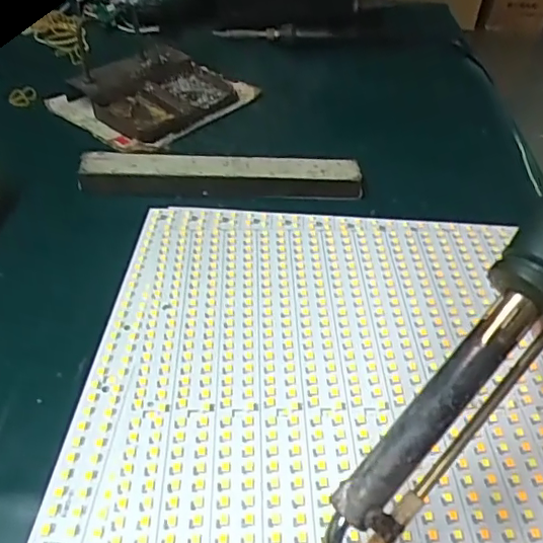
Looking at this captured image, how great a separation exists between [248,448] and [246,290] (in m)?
0.087

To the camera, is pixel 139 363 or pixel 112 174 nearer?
pixel 139 363

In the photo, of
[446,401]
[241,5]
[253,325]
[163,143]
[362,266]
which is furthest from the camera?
[241,5]

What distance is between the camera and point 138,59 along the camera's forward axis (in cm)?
50.8

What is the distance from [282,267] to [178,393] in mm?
92

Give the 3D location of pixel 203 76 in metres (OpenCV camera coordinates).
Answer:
(-0.063, -0.180, 0.523)

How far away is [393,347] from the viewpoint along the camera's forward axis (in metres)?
0.259

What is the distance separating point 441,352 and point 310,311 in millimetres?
63

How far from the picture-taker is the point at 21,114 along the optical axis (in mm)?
474

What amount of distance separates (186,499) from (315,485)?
0.155ft

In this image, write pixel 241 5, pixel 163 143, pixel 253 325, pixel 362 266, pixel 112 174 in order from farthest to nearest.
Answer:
1. pixel 241 5
2. pixel 163 143
3. pixel 112 174
4. pixel 362 266
5. pixel 253 325

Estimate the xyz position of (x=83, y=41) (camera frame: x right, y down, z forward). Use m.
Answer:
(-0.189, -0.231, 0.568)

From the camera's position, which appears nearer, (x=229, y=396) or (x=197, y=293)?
(x=229, y=396)

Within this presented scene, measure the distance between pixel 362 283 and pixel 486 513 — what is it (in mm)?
123

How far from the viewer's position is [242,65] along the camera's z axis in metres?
0.598

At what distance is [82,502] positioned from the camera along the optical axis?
0.204 metres

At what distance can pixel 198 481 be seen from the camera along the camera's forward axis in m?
0.209

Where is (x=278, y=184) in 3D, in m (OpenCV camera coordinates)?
(0.005, -0.062, 0.402)

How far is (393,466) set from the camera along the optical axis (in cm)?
16.1

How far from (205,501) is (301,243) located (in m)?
0.152

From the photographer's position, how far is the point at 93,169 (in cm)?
39.6

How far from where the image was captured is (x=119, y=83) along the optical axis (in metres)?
0.491

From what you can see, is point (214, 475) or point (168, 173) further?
point (168, 173)
